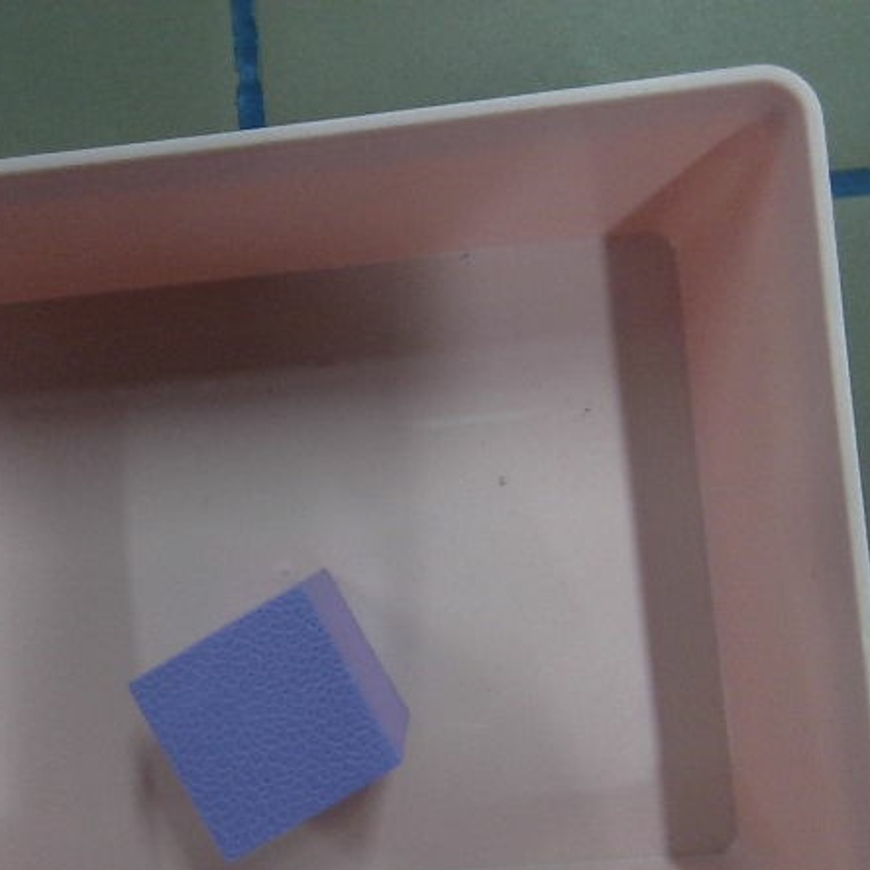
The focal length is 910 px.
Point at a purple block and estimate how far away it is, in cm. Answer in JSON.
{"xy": [277, 715], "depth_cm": 27.2}
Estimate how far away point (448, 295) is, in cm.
33.2
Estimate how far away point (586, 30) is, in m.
0.34
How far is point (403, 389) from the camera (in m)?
0.33
